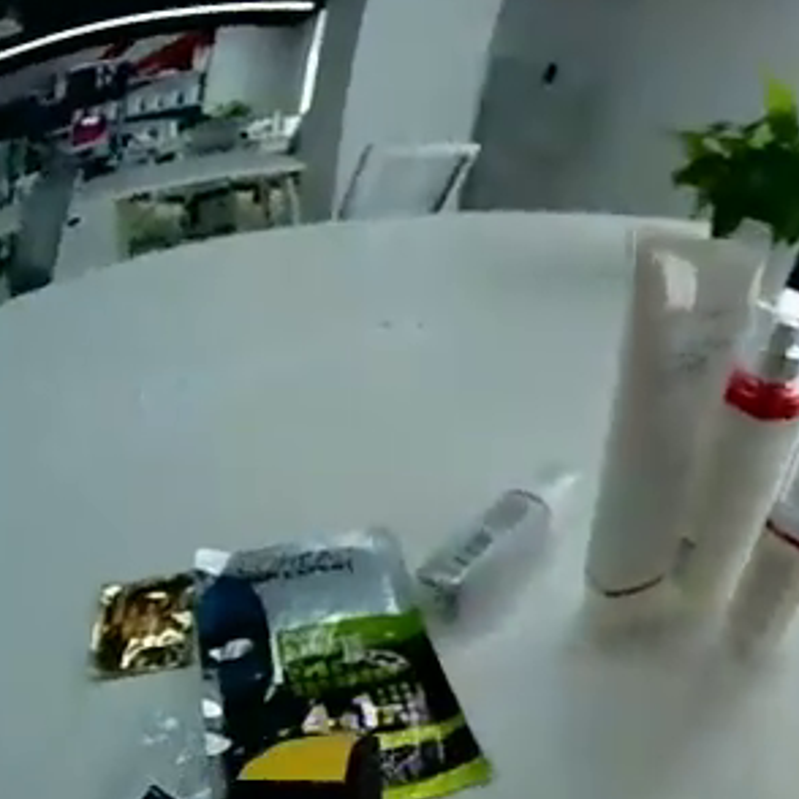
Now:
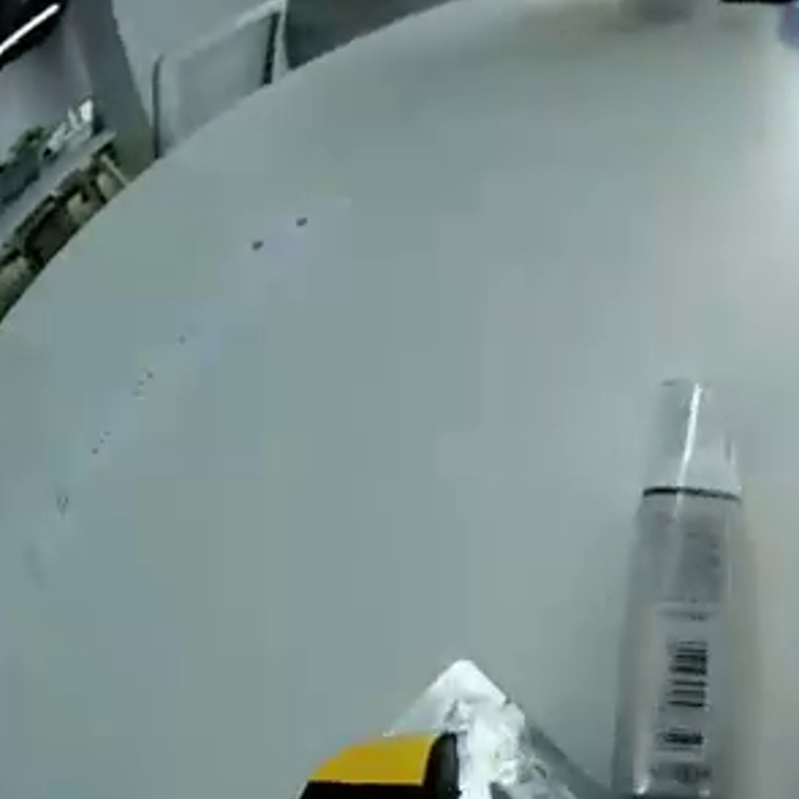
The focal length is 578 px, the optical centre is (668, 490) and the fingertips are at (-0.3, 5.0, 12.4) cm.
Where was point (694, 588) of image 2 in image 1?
[503, 520]
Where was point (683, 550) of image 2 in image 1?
[509, 508]
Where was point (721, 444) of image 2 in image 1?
[561, 492]
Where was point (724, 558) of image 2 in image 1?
[524, 518]
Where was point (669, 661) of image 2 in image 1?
[474, 535]
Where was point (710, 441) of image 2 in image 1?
[556, 486]
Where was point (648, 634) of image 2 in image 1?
[471, 527]
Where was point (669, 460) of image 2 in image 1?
[531, 484]
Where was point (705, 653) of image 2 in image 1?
[491, 540]
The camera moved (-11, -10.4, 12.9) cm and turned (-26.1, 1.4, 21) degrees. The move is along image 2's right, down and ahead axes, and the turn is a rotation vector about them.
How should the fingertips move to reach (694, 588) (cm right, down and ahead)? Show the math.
In image 1: (503, 520)
Lens distortion: small
Corrected for the turn = (503, 520) rotated by (26.1, -1.4, -21) degrees = (450, 316)
Disparity in y = 316 - 588 = -272 px
Pixels from centre = 316 - 490 = -174 px
Depth = (focal length × move down - pixels from centre × move ahead) / disparity = (578 × (-10.4) - (-174) × 12.9) / (-272) = (-6011.2 - (-2244.6)) / (-272) = -3766.6 / (-272) = 13.8 cm
Right of the camera = (x - centre x) × depth / focal length = (694 - 668) × 13.8 / 578 = 0.6 cm
Down from the camera = (y - centre y) × depth / focal length = (588 - 490) × 13.8 / 578 = 2.3 cm
From the fingertips = (right, down, depth) - fingertips = (0.6, 2.3, 13.8) - (-0.3, 5.0, 12.4) = (0.9, -2.7, 1.4) cm
Between the fingers? no
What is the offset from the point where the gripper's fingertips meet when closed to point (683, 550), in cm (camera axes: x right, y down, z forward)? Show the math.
In image 1: (509, 508)
Lens distortion: small
Corrected for the turn = (509, 508) rotated by (26.1, -1.4, -21) degrees = (450, 301)
Disparity in y = 301 - 550 = -249 px
Pixels from centre = 301 - 490 = -189 px
Depth = (focal length × move down - pixels from centre × move ahead) / disparity = (578 × (-10.4) - (-189) × 12.9) / (-249) = (-6011.2 - (-2438.1)) / (-249) = -3573.1 / (-249) = 14.3 cm
Right of the camera = (x - centre x) × depth / focal length = (683 - 668) × 14.3 / 578 = 0.4 cm
Down from the camera = (y - centre y) × depth / focal length = (550 - 490) × 14.3 / 578 = 1.5 cm
From the fingertips = (right, down, depth) - fingertips = (0.4, 1.5, 14.3) - (-0.3, 5.0, 12.4) = (0.7, -3.5, 1.9) cm
Between the fingers? no
